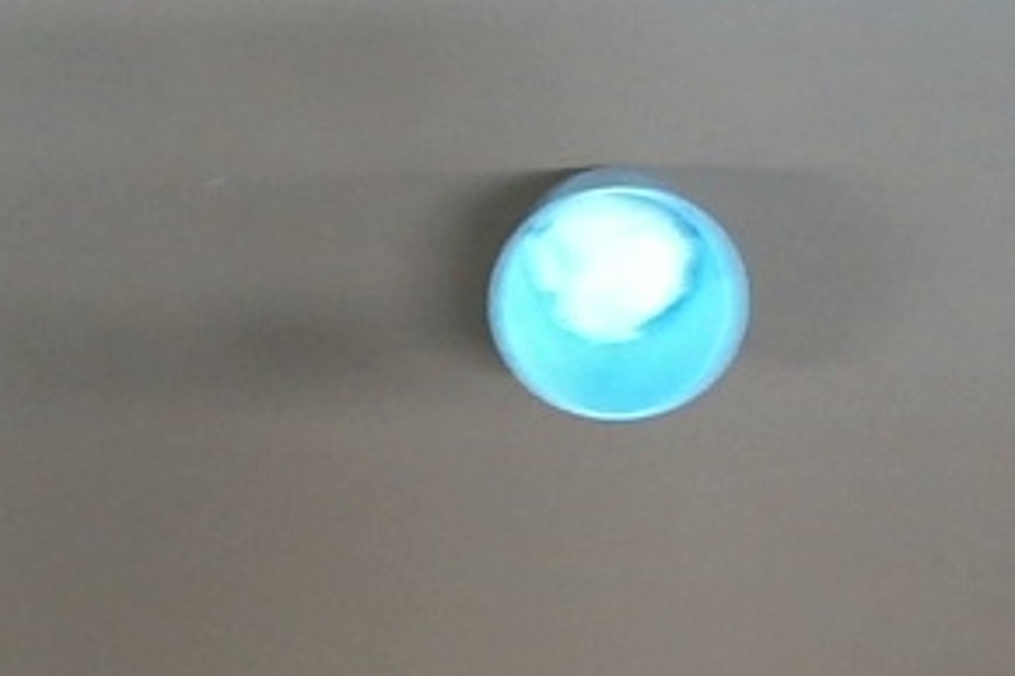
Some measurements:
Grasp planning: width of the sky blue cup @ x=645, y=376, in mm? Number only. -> 87
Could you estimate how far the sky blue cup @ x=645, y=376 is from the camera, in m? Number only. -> 0.474
